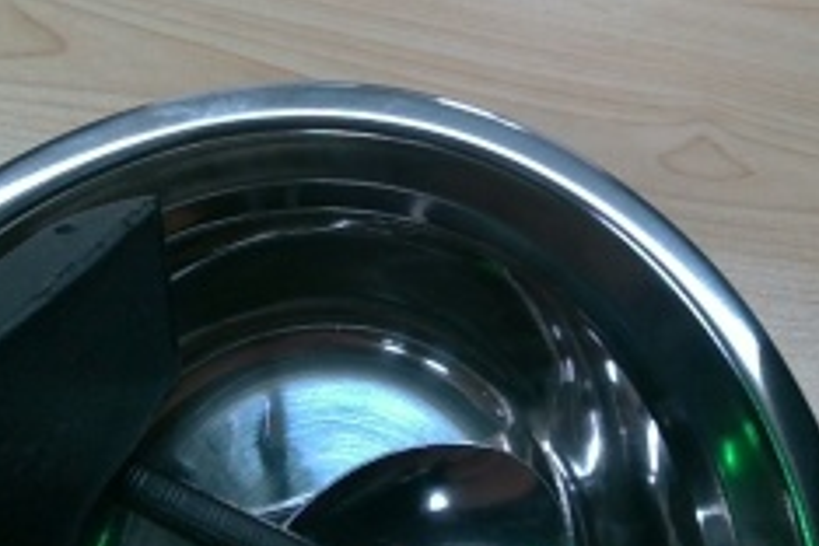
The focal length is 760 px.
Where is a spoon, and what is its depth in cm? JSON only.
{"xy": [442, 516], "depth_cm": 11.8}
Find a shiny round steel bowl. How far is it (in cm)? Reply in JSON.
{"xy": [435, 292], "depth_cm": 13.0}
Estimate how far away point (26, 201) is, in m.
0.101
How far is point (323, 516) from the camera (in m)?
0.117
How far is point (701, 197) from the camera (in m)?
0.170
